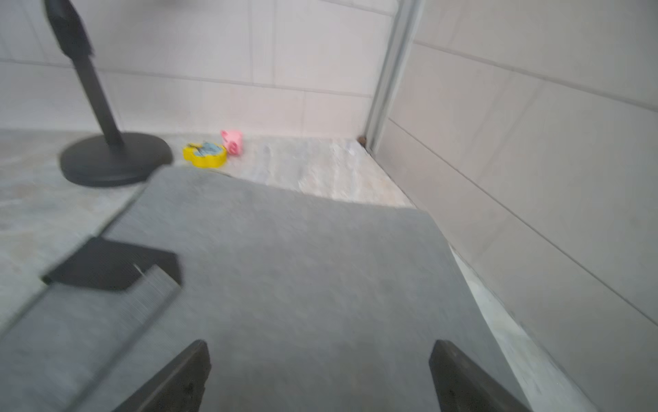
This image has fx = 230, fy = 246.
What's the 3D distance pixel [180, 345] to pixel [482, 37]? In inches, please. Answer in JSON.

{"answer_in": 15.6}

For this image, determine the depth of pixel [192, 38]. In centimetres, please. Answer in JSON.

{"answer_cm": 34.3}

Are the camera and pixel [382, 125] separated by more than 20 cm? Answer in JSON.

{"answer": true}

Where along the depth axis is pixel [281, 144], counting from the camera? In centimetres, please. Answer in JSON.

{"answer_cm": 43.2}

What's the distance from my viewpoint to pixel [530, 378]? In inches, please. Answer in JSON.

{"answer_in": 8.0}

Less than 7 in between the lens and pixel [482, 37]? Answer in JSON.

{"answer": false}

